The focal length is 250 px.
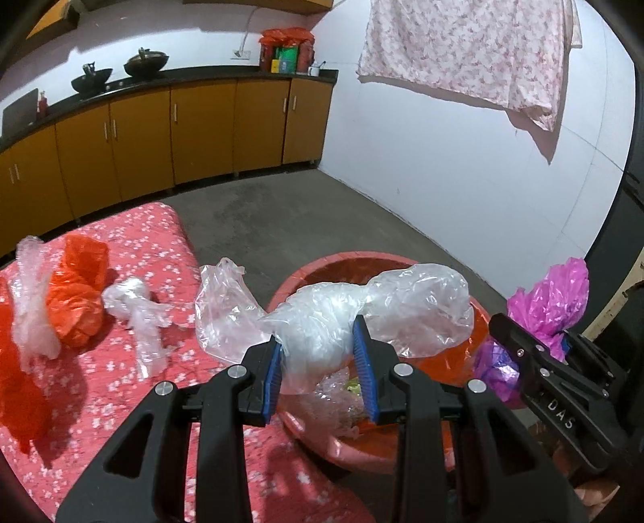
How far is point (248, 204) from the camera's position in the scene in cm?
137.8

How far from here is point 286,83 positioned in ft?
4.35

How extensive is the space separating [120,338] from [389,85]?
163.6 centimetres

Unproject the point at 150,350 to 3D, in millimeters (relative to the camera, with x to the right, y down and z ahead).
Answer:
(-136, 70, 153)

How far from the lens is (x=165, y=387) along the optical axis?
0.198 ft

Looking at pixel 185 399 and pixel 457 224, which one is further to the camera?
pixel 457 224

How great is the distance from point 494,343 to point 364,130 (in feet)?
5.36

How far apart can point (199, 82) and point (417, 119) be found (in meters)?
1.26

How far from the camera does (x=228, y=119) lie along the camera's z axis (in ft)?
4.20

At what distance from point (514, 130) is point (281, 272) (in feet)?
4.08

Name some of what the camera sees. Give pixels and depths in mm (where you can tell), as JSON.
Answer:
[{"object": "red floral-cloth table", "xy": [153, 233], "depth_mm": 286}, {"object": "knotted clear scrap", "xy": [137, 310]}, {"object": "red plastic basket", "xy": [322, 268], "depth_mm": 288}, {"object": "crumpled clear plastic bag", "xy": [346, 314]}, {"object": "orange bag", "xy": [81, 290]}]

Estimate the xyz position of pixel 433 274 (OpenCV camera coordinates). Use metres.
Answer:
(0.055, 0.007, 0.114)

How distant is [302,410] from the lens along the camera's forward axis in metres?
0.15

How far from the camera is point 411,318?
0.364 feet

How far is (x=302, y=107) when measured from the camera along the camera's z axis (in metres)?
1.51

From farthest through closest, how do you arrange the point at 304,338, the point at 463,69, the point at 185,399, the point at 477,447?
the point at 463,69
the point at 304,338
the point at 185,399
the point at 477,447

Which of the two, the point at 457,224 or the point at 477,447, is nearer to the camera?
the point at 477,447

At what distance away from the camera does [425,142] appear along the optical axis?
117.2 centimetres
